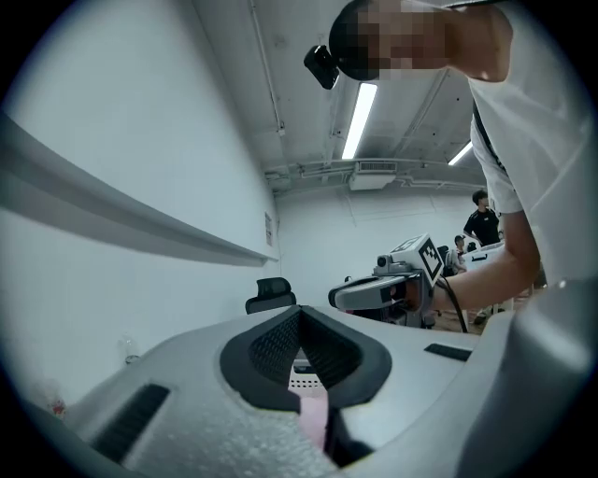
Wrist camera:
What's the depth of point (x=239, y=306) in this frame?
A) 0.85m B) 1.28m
B
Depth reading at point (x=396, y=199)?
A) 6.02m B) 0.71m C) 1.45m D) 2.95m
D
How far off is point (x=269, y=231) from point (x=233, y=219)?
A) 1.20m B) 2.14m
A
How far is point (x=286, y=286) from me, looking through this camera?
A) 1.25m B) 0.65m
A
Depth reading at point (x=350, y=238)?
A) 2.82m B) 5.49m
A
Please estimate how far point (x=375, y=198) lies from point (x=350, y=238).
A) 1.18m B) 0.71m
A
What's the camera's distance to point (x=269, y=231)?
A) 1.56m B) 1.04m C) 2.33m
C
